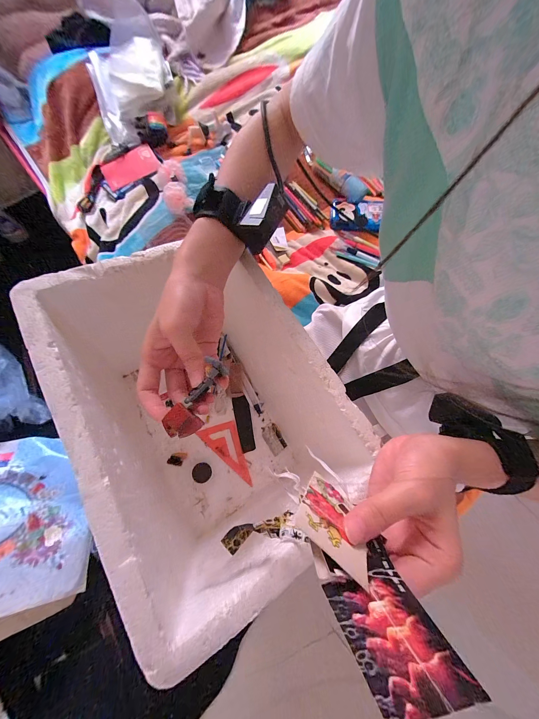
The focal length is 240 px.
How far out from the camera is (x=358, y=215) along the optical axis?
66.3 centimetres

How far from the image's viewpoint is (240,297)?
0.330 m

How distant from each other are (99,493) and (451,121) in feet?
1.222

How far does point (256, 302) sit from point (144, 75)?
0.903 metres

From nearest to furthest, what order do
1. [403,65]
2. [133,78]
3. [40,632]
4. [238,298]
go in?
1. [403,65]
2. [238,298]
3. [133,78]
4. [40,632]

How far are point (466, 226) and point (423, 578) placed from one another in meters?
0.239

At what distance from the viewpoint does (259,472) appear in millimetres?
411

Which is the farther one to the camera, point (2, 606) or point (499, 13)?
point (2, 606)

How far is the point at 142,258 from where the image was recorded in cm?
26.3

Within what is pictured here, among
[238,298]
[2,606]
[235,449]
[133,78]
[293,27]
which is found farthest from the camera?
[293,27]

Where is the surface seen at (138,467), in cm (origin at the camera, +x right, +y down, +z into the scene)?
(-14.2, 11.7, 26.2)

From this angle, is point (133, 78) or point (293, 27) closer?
point (133, 78)

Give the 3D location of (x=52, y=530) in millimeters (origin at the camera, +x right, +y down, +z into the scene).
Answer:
(-664, 522, 739)

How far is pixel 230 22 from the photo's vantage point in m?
0.844

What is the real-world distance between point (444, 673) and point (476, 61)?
319 millimetres

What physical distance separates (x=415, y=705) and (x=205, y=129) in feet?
3.564

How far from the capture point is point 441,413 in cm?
25.9

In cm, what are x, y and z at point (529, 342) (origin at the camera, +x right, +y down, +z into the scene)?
(19.3, -1.3, 18.0)

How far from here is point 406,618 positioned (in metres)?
0.115

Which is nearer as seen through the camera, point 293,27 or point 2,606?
point 2,606

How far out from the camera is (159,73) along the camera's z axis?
28.04 inches

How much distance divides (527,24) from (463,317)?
0.547 ft

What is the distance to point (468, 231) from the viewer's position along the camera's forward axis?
181 mm
